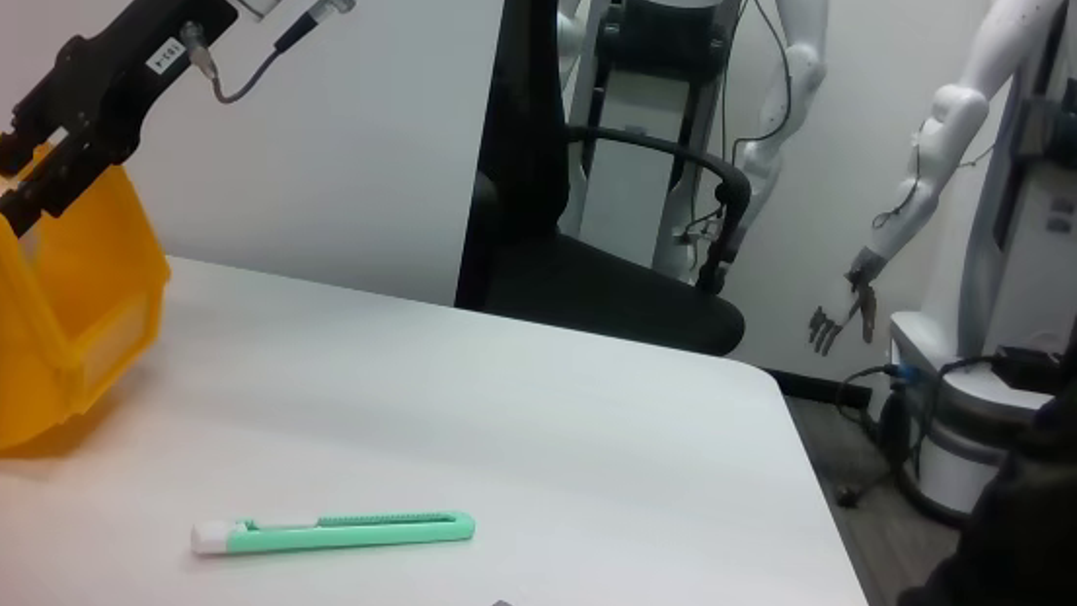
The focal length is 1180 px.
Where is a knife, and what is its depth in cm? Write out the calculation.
Pixel: (334, 529)
Opposite edges: (191, 539), (473, 523)
Size in pixels = √((473 - 191)² + (539 - 523)²) = 282 px
Actual size ≈ 12.5 cm
Depth = focal length · actual size / size in pixels = 1180 · 12.5 / 282 = 52.3 cm
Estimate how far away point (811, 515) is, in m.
0.61
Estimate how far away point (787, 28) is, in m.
2.36
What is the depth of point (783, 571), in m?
0.55
